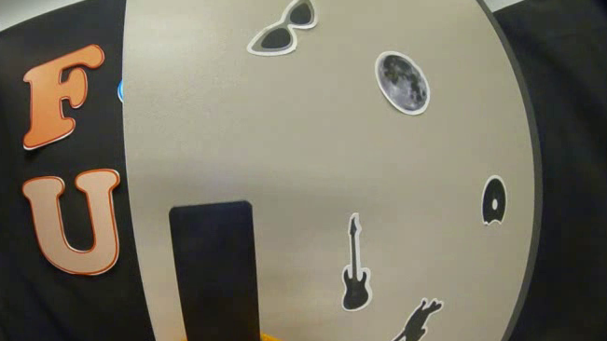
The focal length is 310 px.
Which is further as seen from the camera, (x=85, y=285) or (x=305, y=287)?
(x=85, y=285)

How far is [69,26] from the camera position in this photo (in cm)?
64.2

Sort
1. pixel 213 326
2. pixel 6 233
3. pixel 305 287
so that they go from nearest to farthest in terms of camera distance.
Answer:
pixel 213 326, pixel 305 287, pixel 6 233

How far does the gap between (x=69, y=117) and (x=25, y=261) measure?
1.691 feet

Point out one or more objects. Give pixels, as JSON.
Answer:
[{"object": "shoe cabinet door", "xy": [330, 172]}, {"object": "dark upright bar handle", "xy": [213, 275]}]

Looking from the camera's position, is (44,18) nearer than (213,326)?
No

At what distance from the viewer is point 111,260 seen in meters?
0.635

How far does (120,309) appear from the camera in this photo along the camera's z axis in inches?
24.80

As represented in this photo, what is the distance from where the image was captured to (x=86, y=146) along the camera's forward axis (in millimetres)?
640

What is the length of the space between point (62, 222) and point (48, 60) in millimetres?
576

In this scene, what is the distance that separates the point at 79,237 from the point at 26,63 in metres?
0.669

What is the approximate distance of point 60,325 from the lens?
585mm

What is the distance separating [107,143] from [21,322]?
749mm

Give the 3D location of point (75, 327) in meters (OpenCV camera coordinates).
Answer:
(-0.651, 0.526, 0.598)

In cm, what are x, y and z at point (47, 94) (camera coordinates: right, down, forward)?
(-69.3, -28.9, 61.9)

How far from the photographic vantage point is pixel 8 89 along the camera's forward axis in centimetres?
58.5

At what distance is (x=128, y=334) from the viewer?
0.626m

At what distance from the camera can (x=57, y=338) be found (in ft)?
1.878
